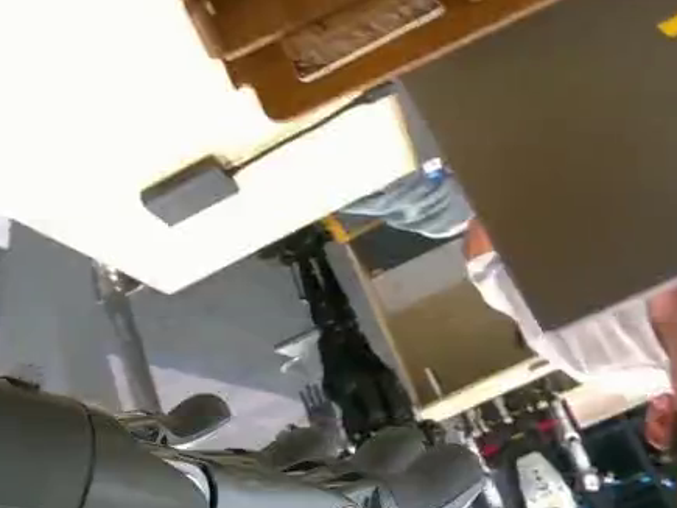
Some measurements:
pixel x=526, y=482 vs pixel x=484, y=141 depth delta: 3.26 metres.
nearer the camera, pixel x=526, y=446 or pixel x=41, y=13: Pixel x=41, y=13.
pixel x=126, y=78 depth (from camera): 0.41 metres.
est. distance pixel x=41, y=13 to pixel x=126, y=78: 0.07 metres.
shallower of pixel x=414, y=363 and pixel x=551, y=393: Pixel x=414, y=363.
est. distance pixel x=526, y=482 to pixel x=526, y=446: 0.20 metres.
